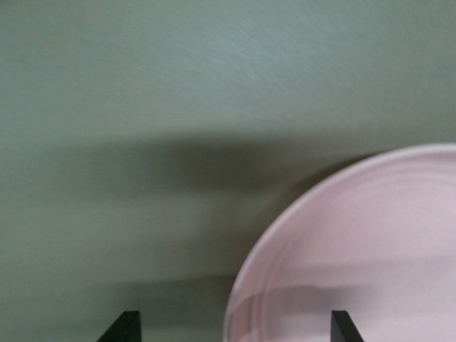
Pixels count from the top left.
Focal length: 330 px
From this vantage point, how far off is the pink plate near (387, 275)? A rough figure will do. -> 7 inches.
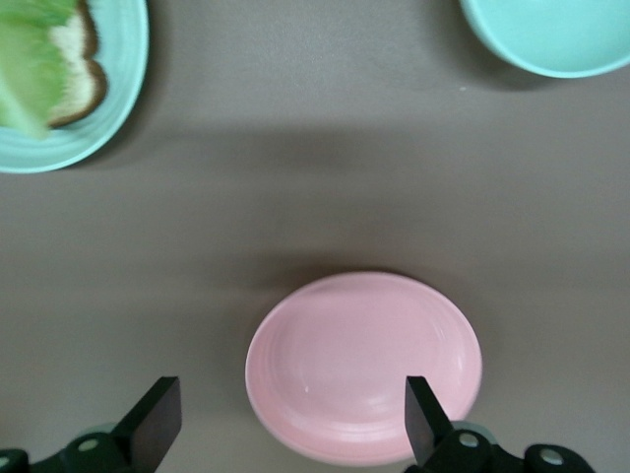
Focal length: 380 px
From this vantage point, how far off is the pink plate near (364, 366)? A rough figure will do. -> 13 inches.
